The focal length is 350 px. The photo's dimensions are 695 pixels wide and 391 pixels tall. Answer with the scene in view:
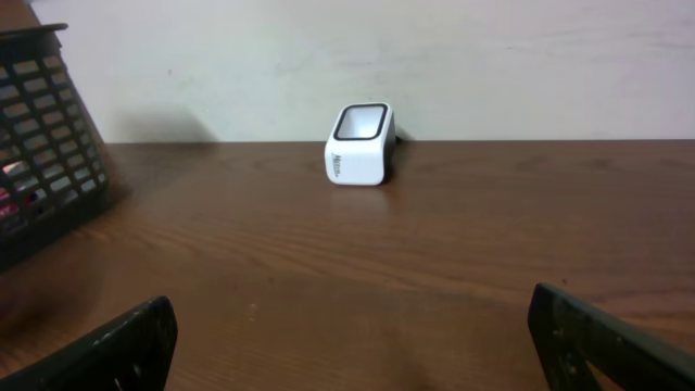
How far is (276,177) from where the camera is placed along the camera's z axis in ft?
1.93

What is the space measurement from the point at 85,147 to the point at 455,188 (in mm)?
555

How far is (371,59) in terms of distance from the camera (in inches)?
22.92

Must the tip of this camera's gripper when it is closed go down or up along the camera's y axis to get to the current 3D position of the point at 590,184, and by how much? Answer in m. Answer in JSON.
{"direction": "up", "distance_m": 0.047}

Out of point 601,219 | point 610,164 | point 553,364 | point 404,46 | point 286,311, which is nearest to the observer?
point 553,364

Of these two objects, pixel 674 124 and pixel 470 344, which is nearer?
pixel 470 344

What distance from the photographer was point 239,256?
0.42m

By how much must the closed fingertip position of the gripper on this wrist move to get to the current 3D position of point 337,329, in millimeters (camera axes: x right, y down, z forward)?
(-6, 82, 208)

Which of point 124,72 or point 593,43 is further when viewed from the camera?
point 124,72

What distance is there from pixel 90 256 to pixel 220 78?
0.41m

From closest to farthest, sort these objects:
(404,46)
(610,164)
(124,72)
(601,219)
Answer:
(601,219) → (610,164) → (404,46) → (124,72)

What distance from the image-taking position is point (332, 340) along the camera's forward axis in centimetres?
29.4

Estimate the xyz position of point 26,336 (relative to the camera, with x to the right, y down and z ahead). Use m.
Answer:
(-0.327, 0.146, 0.359)

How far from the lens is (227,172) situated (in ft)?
2.11

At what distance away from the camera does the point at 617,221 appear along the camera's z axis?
36.1 centimetres

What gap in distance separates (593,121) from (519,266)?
0.32 meters

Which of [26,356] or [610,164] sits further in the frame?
[610,164]

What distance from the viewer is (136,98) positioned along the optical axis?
83.4 cm

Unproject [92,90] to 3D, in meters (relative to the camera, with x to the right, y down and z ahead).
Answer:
(-0.632, -0.260, 0.876)

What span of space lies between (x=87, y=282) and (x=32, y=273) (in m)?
0.11

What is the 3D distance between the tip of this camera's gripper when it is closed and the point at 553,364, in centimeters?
5.3

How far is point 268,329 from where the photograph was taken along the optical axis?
1.034ft

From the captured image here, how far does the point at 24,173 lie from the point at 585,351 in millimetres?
629

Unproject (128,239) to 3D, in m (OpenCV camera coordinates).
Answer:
(-0.303, 0.064, 0.491)

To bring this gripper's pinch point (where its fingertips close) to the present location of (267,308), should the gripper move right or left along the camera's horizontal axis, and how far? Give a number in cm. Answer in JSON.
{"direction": "left", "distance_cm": 7.3}

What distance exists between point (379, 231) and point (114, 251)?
0.36m

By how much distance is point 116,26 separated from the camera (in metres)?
0.74
